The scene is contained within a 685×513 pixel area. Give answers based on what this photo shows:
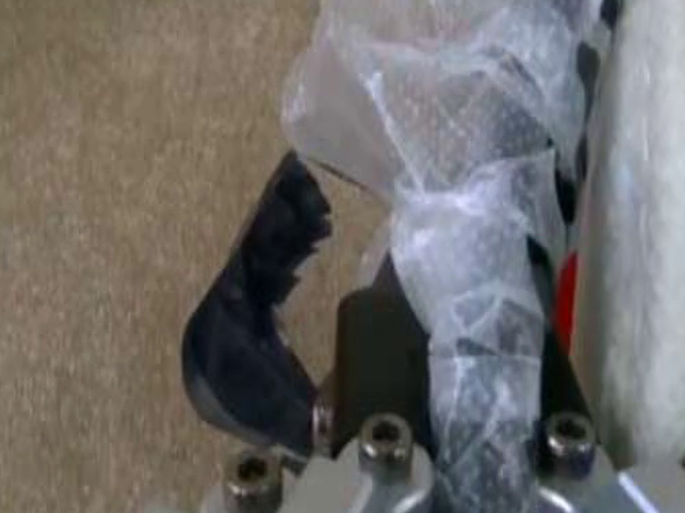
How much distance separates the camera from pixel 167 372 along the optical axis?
1.401 feet

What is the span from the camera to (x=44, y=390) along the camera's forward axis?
1.346 feet

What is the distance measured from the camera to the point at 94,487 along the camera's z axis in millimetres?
400

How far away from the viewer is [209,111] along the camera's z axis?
0.491 m

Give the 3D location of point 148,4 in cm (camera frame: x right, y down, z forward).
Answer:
(-14.6, -14.3, 51.1)

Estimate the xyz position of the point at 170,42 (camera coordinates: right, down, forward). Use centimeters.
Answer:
(-12.8, -12.0, 50.3)

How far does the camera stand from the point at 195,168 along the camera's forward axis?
47.4 centimetres

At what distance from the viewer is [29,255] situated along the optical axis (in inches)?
17.01

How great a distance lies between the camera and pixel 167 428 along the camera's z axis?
417 millimetres

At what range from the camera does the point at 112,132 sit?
0.471 meters

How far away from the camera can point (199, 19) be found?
20.29 inches

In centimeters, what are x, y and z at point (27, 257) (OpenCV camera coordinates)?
(-20.2, 0.1, 43.2)
